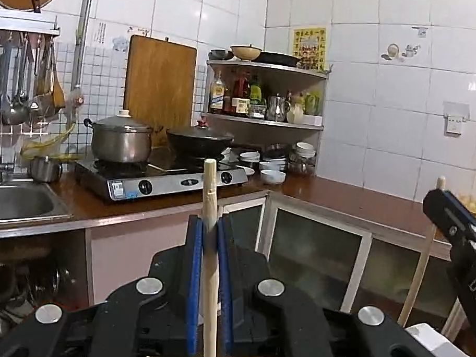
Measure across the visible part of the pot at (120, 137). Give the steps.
Real size ≈ 24.6 cm
Edge pixels: (91, 146), (151, 131)
Apparent size = √((151 − 91)² + (146 − 131)²) = 62 px
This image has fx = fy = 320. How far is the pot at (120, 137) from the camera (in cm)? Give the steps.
Distance = focal length × real size / apparent size = 320 × 24.6 / 62 = 127.0 cm
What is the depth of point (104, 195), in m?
1.07
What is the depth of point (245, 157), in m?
2.02
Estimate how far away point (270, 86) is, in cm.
203.1
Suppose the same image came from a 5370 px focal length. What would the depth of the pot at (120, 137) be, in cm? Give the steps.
Distance = focal length × real size / apparent size = 5370 × 24.6 / 62 = 2130.7 cm
